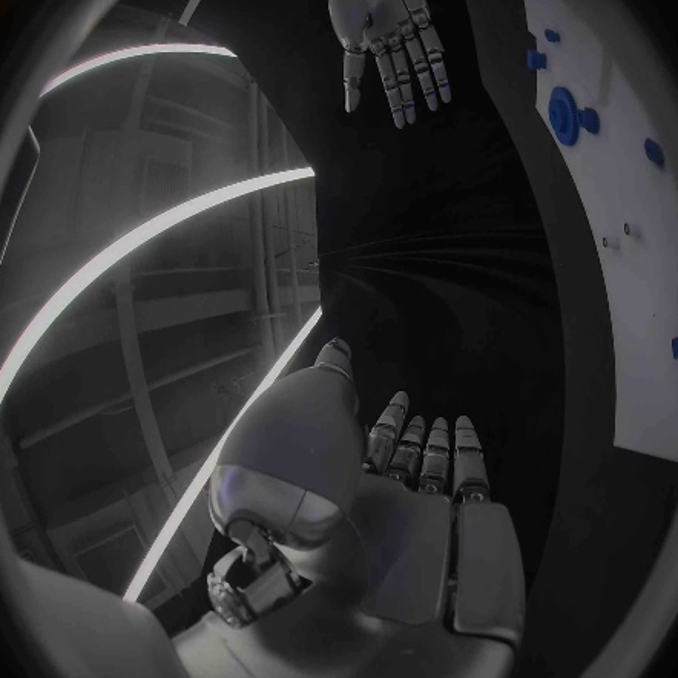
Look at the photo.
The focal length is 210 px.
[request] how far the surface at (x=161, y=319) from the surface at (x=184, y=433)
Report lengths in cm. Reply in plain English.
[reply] Just about 111 cm.
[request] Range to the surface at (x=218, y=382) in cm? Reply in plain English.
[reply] Roughly 227 cm from the viewpoint.
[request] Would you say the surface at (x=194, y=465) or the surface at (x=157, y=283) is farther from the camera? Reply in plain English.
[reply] The surface at (x=194, y=465), I'd say.
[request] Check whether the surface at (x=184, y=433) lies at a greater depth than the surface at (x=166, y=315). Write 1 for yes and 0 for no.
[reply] 1
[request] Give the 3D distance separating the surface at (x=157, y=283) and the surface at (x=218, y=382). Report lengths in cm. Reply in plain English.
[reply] About 116 cm apart.
